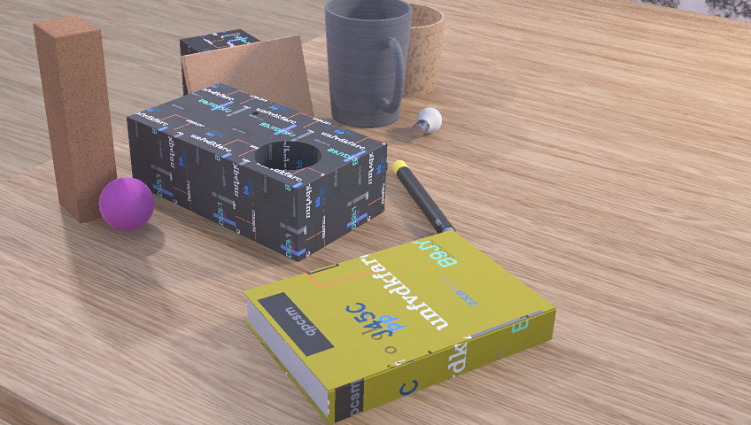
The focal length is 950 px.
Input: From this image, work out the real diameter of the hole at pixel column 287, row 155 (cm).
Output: 5.3
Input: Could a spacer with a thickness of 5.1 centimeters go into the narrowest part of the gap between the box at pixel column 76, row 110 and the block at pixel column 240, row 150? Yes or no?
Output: no
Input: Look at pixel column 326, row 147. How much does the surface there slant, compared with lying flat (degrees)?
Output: 0
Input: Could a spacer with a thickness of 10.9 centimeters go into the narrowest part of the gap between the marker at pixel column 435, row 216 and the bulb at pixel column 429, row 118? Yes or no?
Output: no
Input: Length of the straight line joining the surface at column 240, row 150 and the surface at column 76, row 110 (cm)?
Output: 12.8
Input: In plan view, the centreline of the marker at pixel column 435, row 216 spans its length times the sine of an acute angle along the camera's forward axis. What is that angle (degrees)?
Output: 73
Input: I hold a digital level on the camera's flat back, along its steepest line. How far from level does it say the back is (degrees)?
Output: 61
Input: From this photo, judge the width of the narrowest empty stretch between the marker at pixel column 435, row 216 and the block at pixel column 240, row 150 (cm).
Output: 2.8
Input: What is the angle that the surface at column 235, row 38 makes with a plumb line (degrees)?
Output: 90
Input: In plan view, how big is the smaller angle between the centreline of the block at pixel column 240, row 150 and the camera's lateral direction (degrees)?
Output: 38
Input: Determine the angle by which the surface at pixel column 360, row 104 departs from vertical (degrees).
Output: 4
